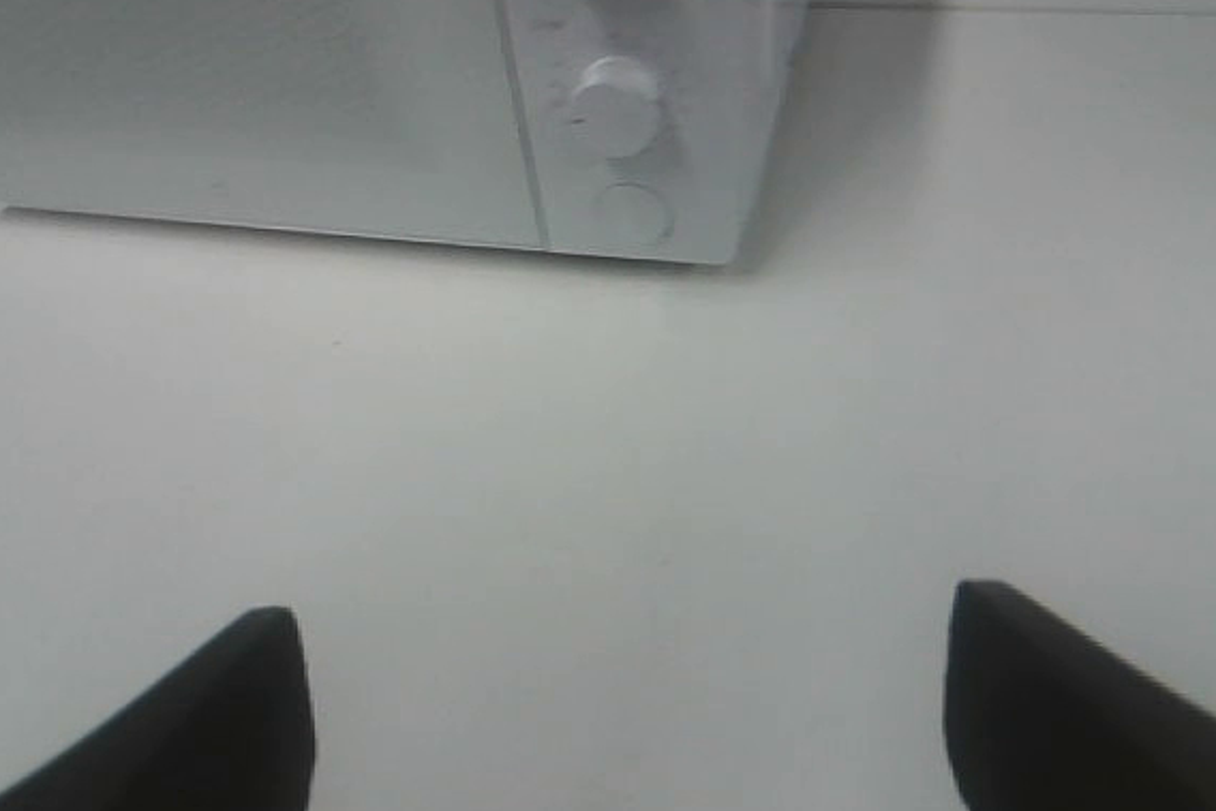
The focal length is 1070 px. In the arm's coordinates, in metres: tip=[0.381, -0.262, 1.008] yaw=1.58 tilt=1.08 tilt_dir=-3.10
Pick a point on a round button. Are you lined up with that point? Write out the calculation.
Round button: at (617, 99)
Where the gripper would land if lowered vertically: below the picture
Offset right in the picture ≈ 0.002 m
Offset up in the picture ≈ 0.301 m
Picture right, in the arm's axes = (cos(yaw), sin(yaw)) = (cos(1.58), sin(1.58)) = (-0.009, 1.000)
Picture up, in the arm's axes = (-sin(yaw), cos(yaw)) = (-1.000, -0.009)
Move = offset right × picture right + offset up × picture up = 0.002 × (-0.009, 1.000) + 0.301 × (-1.000, -0.009) = (-0.301, -0.001) m
Target = tip + move = (0.381, -0.262) + (-0.301, -0.001) = (0.080, -0.263) m
Length of the move = √((-0.301)² + (-0.001)²) = 0.301 m
Lined up (within 0.02 m)? 0.301 ≥ 0.02, so no
